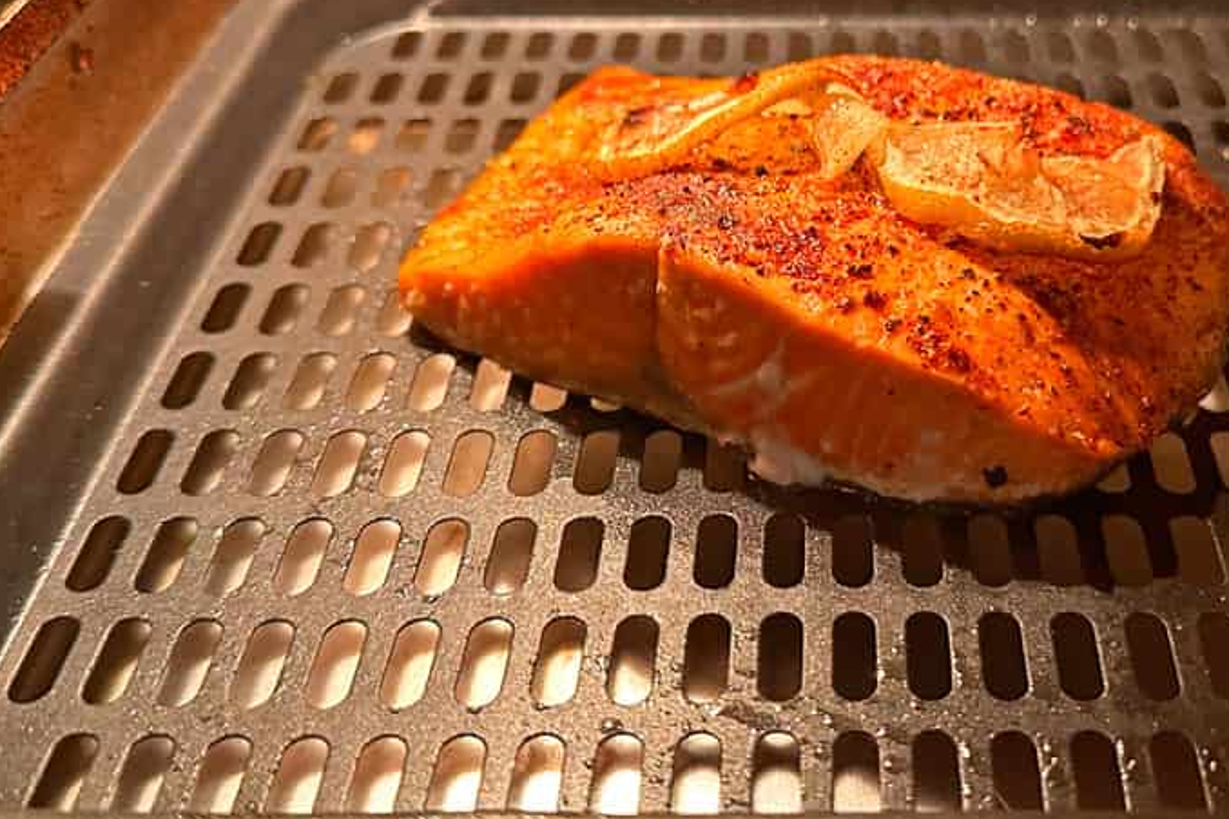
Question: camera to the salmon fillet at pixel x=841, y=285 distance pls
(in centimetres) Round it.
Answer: 27 centimetres

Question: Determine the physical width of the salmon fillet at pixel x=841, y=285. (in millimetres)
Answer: 63 millimetres

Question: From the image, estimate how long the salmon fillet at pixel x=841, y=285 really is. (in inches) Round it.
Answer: 5 inches

